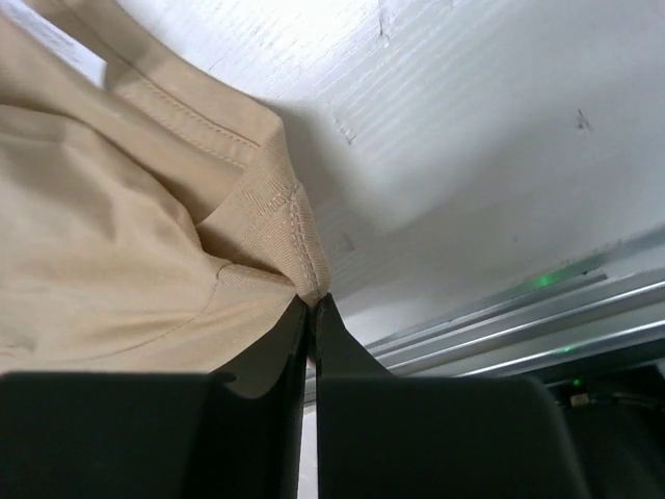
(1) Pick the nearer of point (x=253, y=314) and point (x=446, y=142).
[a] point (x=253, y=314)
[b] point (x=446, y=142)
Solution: [b]
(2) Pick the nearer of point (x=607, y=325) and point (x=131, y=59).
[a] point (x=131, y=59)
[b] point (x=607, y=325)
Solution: [a]
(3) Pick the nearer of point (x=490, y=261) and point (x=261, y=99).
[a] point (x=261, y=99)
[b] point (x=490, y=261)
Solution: [a]
